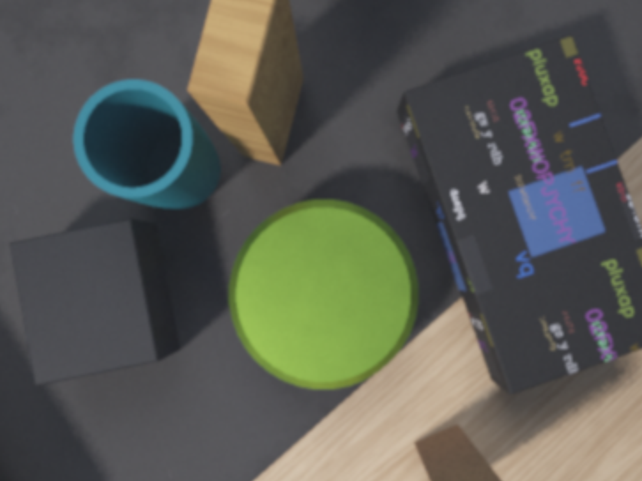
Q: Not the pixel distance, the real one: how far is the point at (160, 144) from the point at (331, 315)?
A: 0.12 metres
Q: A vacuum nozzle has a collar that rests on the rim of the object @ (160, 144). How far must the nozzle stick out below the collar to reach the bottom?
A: 0.07 metres
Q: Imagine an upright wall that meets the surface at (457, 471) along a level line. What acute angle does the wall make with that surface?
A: 0 degrees
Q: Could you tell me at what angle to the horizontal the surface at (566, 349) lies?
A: 0 degrees
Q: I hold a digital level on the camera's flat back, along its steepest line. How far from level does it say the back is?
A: 3 degrees
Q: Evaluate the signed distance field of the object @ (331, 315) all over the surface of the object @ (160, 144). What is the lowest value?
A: 0.03 metres
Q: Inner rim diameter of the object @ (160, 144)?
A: 0.04 metres
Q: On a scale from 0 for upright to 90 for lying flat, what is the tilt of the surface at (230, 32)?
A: 90 degrees
